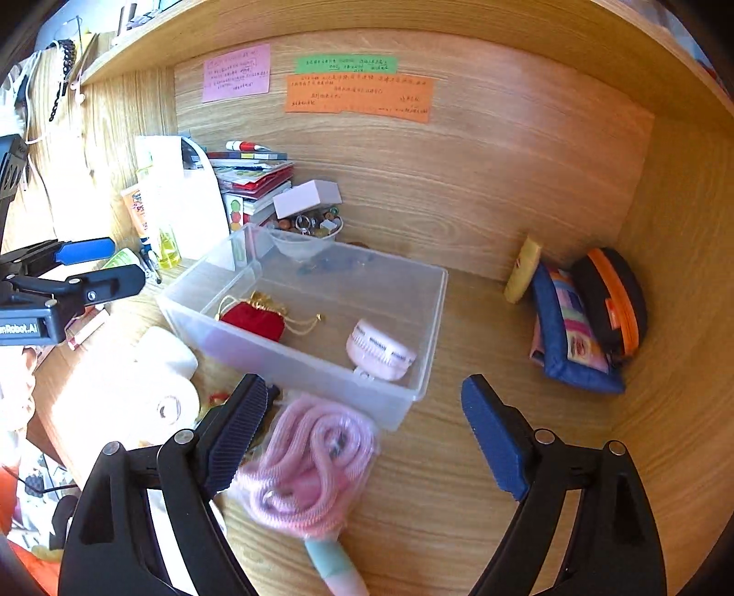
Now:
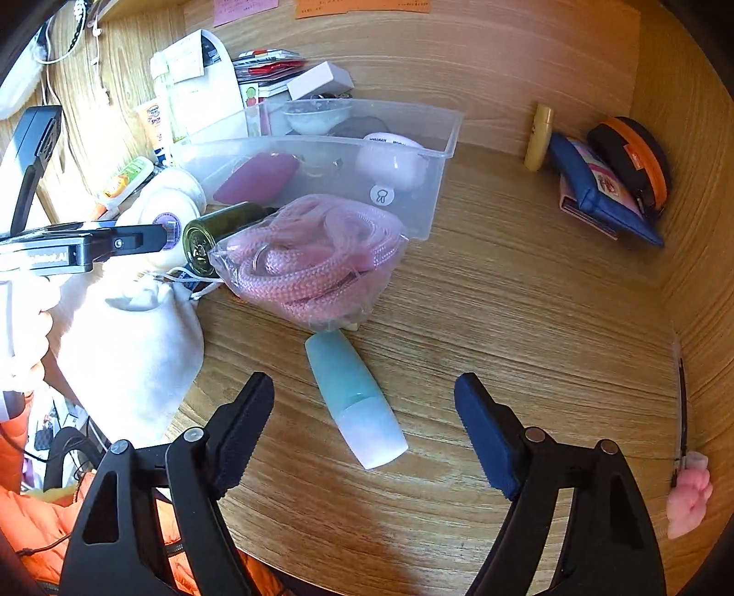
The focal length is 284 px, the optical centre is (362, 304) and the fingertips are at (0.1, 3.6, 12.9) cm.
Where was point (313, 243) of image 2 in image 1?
[303, 474]
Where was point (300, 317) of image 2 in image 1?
[299, 534]
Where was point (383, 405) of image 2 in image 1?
[356, 576]
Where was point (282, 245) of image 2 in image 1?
[283, 493]
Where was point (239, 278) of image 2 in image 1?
[252, 510]
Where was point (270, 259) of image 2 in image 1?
[274, 502]
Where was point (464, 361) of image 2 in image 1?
[415, 539]
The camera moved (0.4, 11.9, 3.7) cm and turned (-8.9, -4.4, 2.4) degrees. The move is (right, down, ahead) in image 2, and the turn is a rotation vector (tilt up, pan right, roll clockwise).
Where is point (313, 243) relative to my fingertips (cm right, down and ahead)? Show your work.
Same point in image 1: (303, 474)
Lens distortion: too large to triangulate
Depth by eye ≈ 13.4 cm
Right of the camera ≈ -2.4 cm
Down from the camera ≈ -3.0 cm
From the fingertips = (right, down, depth) − fingertips = (-2.4, -3.0, 13.4) − (0.1, 3.6, 12.9) = (-2.5, -6.6, 0.5) cm
Would closing now pinch that exact spot? no
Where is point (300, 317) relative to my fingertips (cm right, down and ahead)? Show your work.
Same point in image 1: (299, 534)
Lens distortion: too large to triangulate
Depth by eye ≈ 12.1 cm
Right of the camera = (x − centre x) × depth / focal length = (300 − 362) × 12.1 / 284 = -2.6 cm
Down from the camera = (y − centre y) × depth / focal length = (317 − 304) × 12.1 / 284 = 0.6 cm
From the fingertips = (right, down, depth) − fingertips = (-2.6, 0.6, 12.1) − (0.1, 3.6, 12.9) = (-2.7, -3.0, -0.8) cm
Would closing now pinch that exact spot? no
